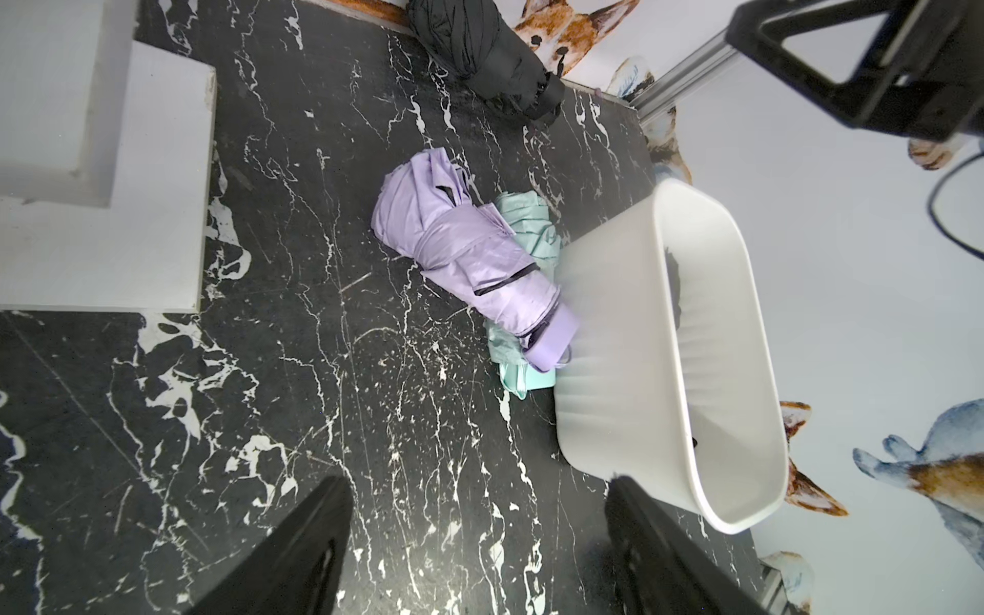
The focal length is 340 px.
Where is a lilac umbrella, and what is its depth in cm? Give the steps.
Position in the image: (428, 223)
Edge pixels: (392, 172), (558, 361)
Size in the image = √((558 - 392)² + (361 - 172)²) = 252 px
True size ≈ 18.0 cm
Depth = focal length × true size / size in the image = 340 × 18.0 / 252 = 24.3 cm
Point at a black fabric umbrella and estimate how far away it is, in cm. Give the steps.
Position in the image: (469, 41)
Edge pixels: (460, 78), (513, 32)
Size in the image = √((513 - 460)² + (78 - 32)²) = 70 px
True size ≈ 6.2 cm
Depth = focal length × true size / size in the image = 340 × 6.2 / 70 = 30.1 cm
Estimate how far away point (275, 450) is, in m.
0.21
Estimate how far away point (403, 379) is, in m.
0.26
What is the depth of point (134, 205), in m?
0.18
